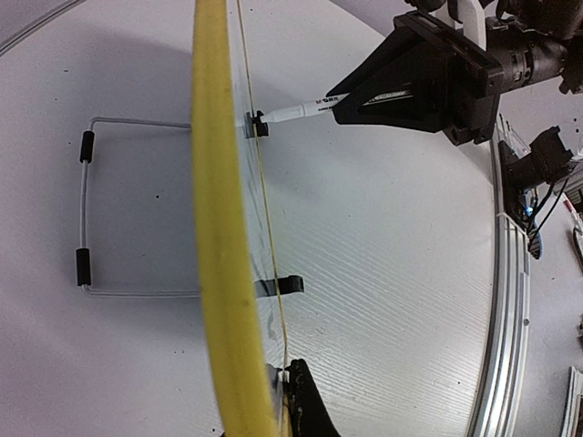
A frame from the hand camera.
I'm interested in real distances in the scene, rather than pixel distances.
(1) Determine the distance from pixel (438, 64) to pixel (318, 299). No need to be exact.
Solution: 0.21 metres
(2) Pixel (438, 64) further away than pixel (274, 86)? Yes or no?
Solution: No
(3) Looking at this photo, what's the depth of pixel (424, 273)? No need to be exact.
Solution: 0.32 metres
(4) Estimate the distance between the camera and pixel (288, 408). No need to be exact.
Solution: 0.07 metres
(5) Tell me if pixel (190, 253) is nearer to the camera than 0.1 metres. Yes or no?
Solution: No
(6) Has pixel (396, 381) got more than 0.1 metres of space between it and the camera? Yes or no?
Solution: Yes
